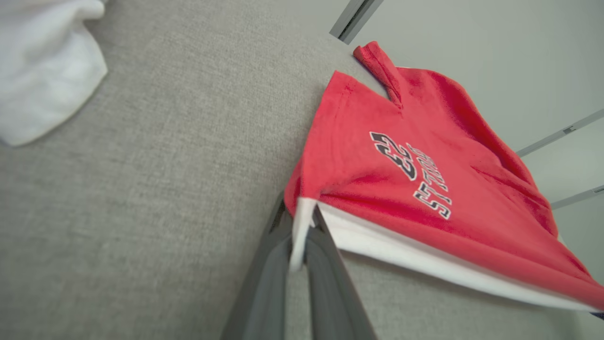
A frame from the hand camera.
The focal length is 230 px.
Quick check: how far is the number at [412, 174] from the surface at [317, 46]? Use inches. Straight line: 6.2 in.
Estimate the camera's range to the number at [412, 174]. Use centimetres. Estimated at 16.9 cm.
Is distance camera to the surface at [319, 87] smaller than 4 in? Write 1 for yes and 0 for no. 0
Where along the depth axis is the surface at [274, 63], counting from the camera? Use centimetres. It's 16.9 cm away.
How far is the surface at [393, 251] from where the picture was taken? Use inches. About 5.1 in from the camera.
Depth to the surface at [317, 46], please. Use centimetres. Maybe 22.8 cm.
